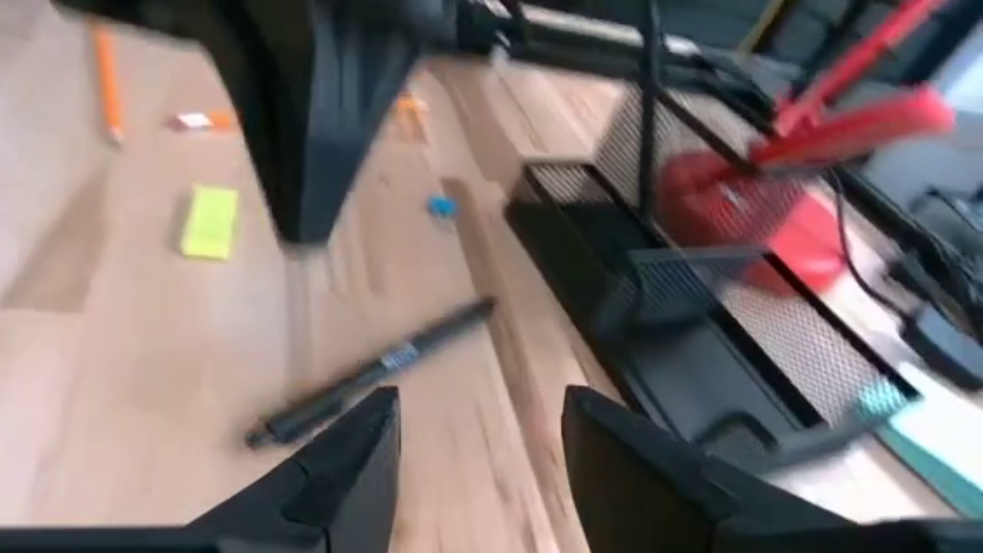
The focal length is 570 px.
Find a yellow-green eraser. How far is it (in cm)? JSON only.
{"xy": [206, 238], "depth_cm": 27.9}
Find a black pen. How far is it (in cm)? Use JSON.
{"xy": [318, 407], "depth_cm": 22.5}
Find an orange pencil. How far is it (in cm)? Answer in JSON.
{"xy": [105, 54], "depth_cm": 37.3}
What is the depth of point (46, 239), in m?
0.25
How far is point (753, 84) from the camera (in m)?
0.64
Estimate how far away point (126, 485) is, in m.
0.19
